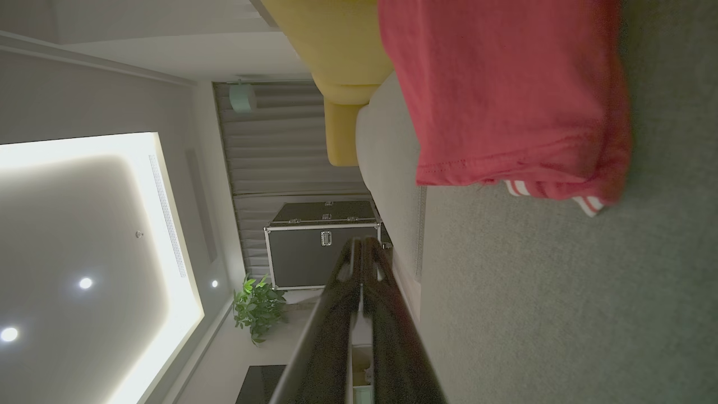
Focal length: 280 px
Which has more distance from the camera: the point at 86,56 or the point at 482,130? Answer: The point at 86,56
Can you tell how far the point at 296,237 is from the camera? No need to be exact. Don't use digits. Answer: Two hundred seventy-five centimetres
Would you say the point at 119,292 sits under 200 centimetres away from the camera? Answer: Nope
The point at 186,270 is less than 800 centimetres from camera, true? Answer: Yep
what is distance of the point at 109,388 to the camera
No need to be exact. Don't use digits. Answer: Two hundred twenty-three centimetres
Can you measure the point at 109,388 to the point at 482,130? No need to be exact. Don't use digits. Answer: Three hundred thirty-four centimetres
